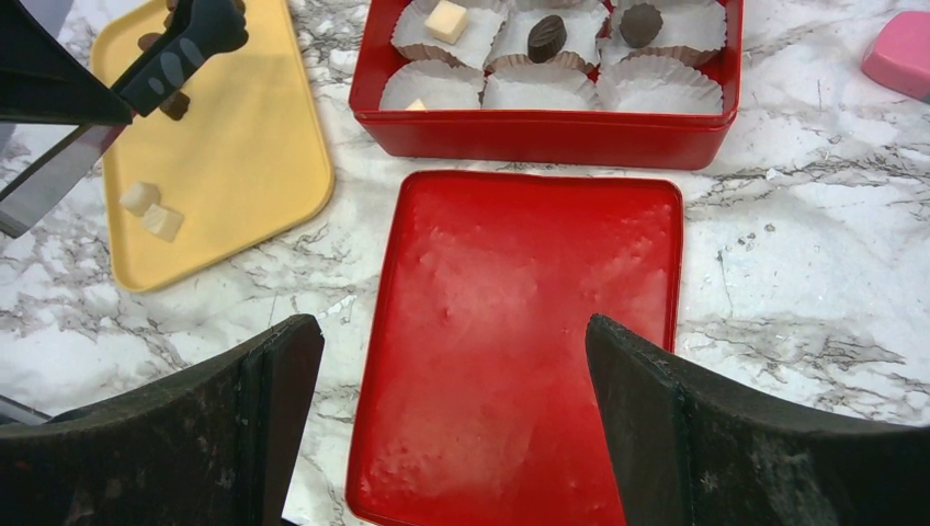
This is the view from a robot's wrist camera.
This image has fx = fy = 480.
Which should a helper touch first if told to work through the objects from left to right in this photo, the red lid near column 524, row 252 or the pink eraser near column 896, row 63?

The red lid.

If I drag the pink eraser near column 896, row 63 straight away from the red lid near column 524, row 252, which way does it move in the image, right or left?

Right.

